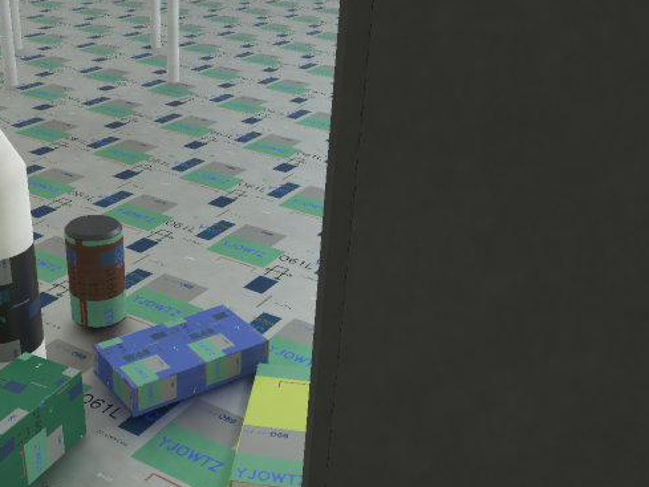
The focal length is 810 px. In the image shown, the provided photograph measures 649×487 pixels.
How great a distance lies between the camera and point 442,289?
35.3cm

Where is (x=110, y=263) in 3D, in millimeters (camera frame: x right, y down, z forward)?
(-244, 22, 907)

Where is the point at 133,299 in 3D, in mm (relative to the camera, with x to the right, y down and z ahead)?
(-242, 70, 1007)

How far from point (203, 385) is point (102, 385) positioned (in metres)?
0.108

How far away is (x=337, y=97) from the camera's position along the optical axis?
0.301m

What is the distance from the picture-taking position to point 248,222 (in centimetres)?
124.6

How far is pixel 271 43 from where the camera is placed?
242.9 cm

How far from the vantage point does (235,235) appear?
3.935ft

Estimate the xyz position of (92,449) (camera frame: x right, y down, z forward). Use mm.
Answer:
(-221, 196, 746)

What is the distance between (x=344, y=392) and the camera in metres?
0.359

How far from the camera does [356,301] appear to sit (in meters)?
0.340

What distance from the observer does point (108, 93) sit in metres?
1.842

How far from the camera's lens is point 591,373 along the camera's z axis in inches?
16.10
